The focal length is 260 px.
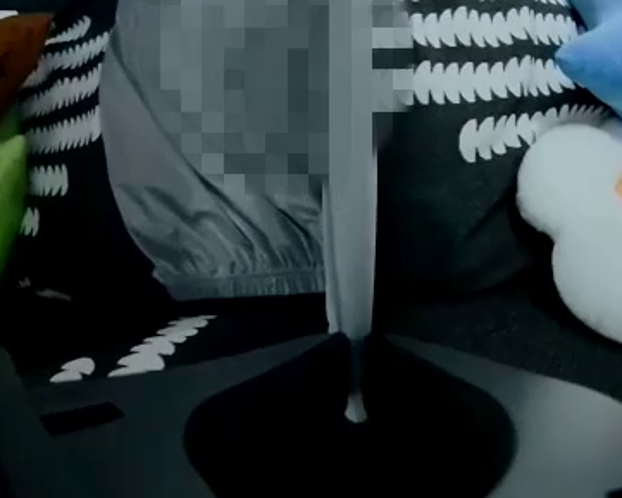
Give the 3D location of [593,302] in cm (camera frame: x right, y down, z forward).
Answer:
(19.5, 4.8, 11.9)

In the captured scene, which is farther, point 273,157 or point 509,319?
point 273,157

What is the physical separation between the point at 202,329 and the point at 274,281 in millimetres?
84

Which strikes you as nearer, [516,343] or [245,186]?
[516,343]

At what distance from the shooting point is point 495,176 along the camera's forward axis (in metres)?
0.21

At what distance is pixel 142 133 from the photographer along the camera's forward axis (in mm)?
264

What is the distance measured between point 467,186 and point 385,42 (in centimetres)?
17.7

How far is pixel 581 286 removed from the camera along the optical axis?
0.429ft

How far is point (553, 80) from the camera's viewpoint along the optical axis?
17.4cm

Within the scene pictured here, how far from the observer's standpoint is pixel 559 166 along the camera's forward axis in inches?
6.62

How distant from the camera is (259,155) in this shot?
25.1cm

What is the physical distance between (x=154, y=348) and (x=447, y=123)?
0.35 meters

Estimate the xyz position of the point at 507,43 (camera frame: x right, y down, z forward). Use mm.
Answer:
(208, -221, 177)

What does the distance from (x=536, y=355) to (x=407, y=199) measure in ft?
0.58

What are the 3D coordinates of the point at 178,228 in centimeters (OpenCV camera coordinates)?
(-14.4, -1.9, 27.4)

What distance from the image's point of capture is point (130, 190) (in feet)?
0.91

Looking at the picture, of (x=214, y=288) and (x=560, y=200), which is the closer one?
(x=560, y=200)

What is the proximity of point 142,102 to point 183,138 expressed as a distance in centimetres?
8.0

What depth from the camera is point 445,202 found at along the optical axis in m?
0.23

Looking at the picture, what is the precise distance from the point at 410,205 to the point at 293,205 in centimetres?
11.7

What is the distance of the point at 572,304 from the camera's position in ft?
0.44
